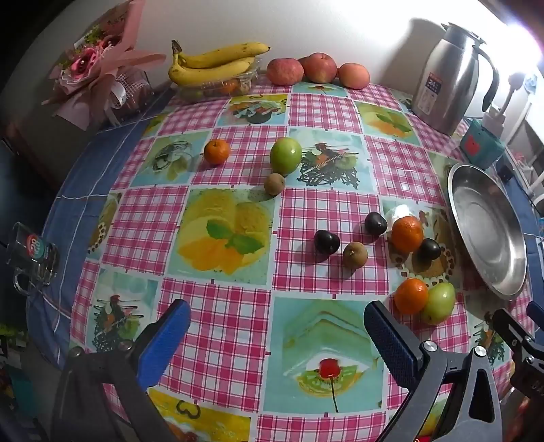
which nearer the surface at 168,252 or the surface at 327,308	The surface at 327,308
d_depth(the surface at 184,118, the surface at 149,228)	9.0 cm
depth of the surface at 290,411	14.4 cm
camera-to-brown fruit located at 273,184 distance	22.9 cm
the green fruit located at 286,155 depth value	22.8 cm
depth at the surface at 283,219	23.1 cm
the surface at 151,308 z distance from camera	19.3 cm
